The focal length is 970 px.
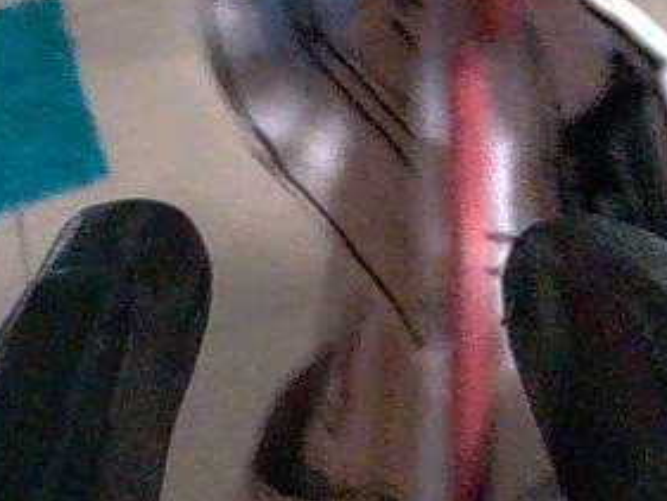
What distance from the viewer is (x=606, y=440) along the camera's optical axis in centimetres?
8.3

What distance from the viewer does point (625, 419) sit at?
0.258 feet

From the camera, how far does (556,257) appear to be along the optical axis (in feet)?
0.31

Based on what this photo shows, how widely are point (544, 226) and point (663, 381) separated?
0.03m

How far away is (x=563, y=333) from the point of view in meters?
0.09

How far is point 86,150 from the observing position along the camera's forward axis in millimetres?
1087

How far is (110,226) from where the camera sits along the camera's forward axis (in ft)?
0.30

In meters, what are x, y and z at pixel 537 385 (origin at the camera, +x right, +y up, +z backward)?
(0.020, -0.013, -0.098)

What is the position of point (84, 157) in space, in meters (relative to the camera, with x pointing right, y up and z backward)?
(-0.284, 0.106, -1.080)

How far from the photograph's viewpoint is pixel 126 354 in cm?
7.2

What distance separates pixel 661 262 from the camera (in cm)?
8.4

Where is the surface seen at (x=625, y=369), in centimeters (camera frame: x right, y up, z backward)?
(2.3, -0.9, -7.9)

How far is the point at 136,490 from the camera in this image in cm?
7.4
